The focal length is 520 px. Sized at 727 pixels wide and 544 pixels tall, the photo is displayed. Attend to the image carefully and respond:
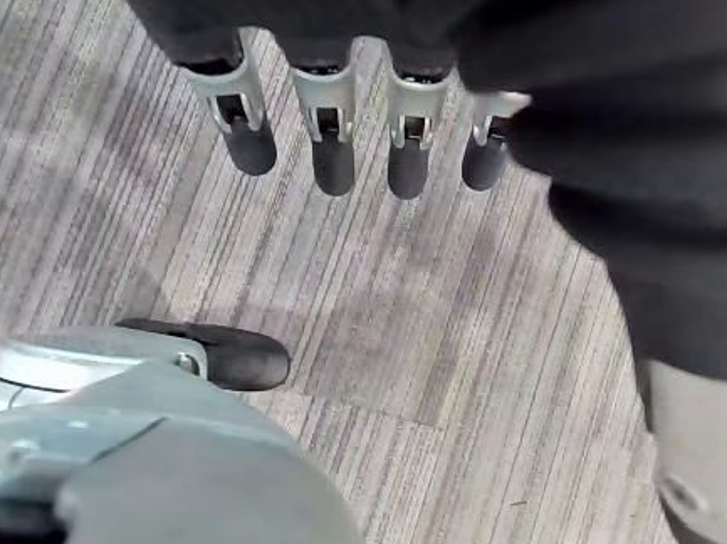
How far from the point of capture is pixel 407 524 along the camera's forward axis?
0.629 m

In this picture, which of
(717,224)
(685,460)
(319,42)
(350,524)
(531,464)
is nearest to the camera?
(717,224)

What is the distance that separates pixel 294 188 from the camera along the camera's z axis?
599 mm

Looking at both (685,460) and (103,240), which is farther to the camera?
(103,240)

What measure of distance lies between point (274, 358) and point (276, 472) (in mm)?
417

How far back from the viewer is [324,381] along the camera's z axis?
0.610 metres

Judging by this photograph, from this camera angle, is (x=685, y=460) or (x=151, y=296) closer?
(x=685, y=460)

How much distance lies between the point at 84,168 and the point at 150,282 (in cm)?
13.0

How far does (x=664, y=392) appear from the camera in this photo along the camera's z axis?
3.19 inches

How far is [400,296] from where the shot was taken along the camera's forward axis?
0.624 meters

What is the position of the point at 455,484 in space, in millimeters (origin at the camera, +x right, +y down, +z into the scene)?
(115, 266, 641)

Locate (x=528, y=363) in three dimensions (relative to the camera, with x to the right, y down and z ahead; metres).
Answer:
(0.211, 0.118, 0.658)

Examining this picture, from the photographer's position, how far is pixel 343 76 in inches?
6.00

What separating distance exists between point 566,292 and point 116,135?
552mm

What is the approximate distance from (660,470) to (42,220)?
23.71 inches

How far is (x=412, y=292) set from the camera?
2.055 ft

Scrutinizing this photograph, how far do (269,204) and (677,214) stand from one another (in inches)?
21.80

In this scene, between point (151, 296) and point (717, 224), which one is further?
point (151, 296)

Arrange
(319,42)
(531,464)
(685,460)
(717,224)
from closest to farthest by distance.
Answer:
1. (717,224)
2. (685,460)
3. (319,42)
4. (531,464)

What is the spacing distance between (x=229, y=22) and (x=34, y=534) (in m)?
0.131

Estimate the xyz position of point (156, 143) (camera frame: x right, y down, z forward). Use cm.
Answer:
(-21.5, -13.4, 57.4)

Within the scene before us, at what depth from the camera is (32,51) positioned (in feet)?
1.811

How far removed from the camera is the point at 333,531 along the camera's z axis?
164 mm
